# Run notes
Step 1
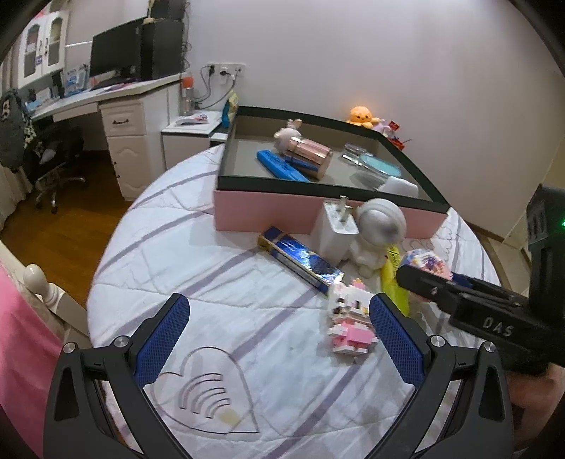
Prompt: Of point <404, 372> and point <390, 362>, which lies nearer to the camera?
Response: point <404, 372>

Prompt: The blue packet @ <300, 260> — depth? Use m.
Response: 0.176

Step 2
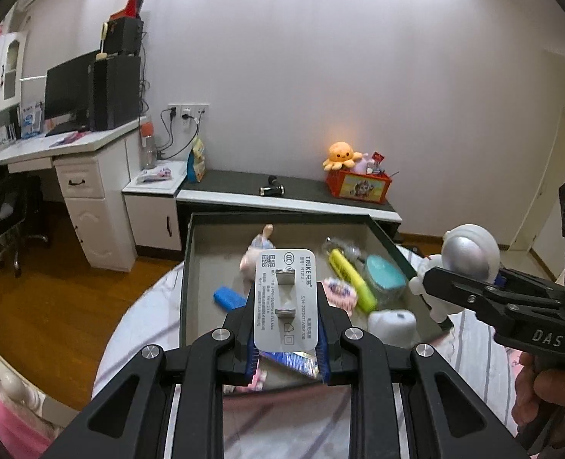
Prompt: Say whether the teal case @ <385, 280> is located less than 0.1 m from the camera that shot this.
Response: Nope.

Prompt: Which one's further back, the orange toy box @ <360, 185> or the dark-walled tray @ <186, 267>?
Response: orange toy box

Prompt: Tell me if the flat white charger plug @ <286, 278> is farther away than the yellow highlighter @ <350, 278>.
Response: Nope.

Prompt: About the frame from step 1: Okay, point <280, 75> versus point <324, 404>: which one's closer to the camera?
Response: point <324, 404>

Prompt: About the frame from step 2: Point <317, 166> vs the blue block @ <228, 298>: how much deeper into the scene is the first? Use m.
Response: 1.108

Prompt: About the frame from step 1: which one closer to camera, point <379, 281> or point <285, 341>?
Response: point <285, 341>

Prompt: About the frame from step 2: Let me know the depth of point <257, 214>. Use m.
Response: 0.321

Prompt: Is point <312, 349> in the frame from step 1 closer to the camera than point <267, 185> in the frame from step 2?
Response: Yep.

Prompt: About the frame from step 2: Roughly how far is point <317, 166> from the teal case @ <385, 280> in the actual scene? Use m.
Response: 1.171

